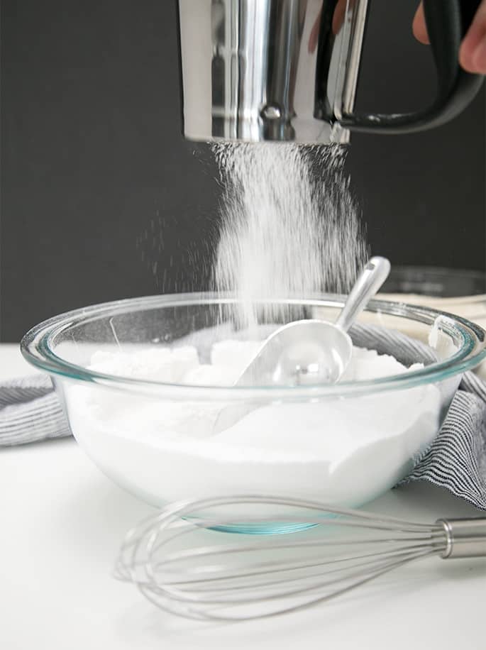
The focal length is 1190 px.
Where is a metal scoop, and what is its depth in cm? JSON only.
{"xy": [308, 346], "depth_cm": 70.5}
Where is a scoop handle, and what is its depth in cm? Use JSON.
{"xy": [363, 290], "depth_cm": 69.9}
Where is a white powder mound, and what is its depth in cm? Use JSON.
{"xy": [255, 440], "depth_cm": 56.3}
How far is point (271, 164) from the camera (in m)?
0.71
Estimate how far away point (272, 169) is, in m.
0.71
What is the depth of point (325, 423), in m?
0.56
